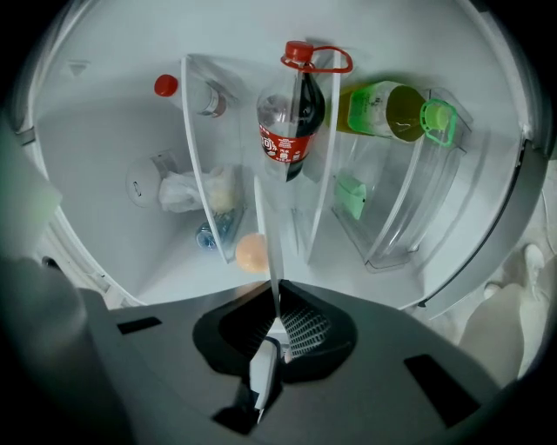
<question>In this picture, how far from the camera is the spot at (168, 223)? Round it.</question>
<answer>34 cm</answer>
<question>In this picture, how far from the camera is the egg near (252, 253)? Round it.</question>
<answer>13 cm</answer>
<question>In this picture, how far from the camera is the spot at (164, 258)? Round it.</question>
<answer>30 cm</answer>
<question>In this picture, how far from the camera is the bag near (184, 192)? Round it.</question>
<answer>29 cm</answer>
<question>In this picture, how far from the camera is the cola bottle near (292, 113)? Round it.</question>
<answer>15 cm</answer>
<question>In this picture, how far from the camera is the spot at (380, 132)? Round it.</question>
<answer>15 cm</answer>
